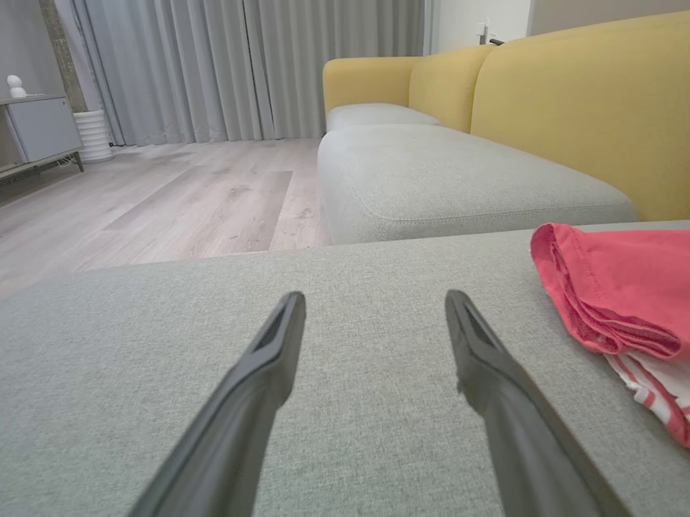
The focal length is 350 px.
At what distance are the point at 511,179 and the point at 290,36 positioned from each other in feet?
10.41

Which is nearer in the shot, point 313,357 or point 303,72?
point 313,357

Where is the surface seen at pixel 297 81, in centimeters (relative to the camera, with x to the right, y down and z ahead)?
(-42.6, -162.3, 330.9)

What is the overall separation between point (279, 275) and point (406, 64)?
2.62 meters

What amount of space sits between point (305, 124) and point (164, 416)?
3.57 m

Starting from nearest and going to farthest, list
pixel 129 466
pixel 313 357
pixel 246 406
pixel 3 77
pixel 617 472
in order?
1. pixel 246 406
2. pixel 617 472
3. pixel 129 466
4. pixel 313 357
5. pixel 3 77

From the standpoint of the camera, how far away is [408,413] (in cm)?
18.1

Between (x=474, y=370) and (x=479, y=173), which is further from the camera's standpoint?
(x=479, y=173)

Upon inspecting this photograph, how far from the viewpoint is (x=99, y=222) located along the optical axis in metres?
1.59

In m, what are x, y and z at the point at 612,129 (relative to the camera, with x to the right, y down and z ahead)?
(0.591, -0.288, 0.731)

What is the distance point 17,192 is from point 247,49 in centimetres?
208.8

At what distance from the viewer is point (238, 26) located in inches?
122.40

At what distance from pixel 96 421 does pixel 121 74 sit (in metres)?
3.90

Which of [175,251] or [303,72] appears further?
[303,72]

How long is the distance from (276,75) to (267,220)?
232.3cm

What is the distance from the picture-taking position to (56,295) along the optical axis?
0.35 metres

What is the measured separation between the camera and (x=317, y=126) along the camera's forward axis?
3.48 metres

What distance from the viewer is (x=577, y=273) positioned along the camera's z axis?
0.22 m

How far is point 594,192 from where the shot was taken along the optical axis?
2.057 ft

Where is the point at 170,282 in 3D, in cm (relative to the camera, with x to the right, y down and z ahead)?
(-16.5, 2.3, 34.4)

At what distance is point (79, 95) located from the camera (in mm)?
2675

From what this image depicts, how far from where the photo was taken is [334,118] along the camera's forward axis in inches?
83.70

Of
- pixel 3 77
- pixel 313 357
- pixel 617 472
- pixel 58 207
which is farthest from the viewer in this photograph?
pixel 3 77
